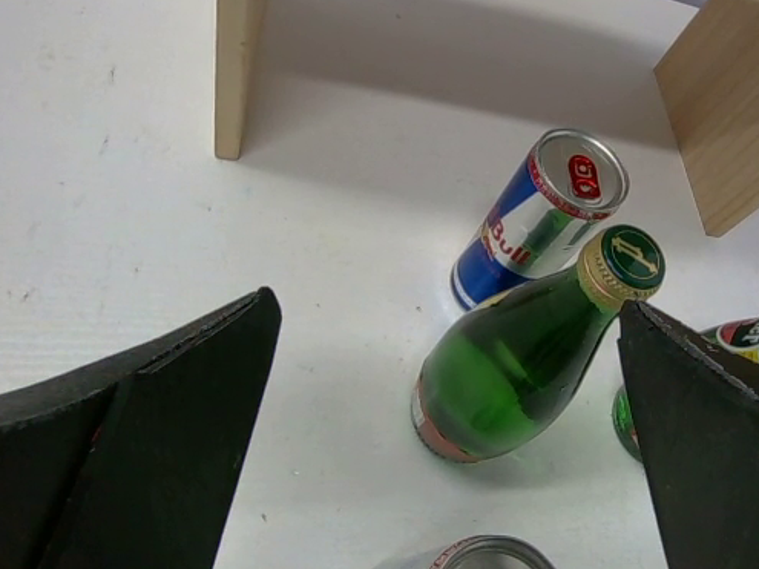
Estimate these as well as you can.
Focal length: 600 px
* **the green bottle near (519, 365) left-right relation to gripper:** Right.
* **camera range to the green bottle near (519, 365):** 24.4 centimeters.
